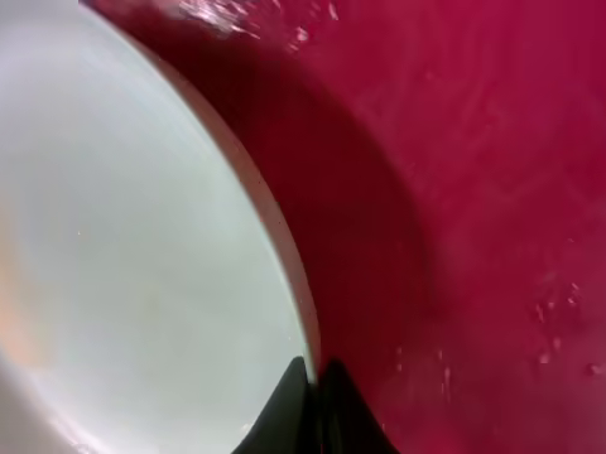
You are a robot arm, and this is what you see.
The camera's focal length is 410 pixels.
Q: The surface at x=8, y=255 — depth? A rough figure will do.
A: Roughly 15 centimeters.
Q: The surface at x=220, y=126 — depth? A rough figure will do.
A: Roughly 10 centimeters.
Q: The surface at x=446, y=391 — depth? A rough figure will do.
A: Roughly 11 centimeters.
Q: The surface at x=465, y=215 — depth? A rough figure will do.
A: Roughly 9 centimeters.
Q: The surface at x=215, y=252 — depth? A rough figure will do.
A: Roughly 11 centimeters.
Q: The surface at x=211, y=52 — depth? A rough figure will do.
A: Roughly 10 centimeters.
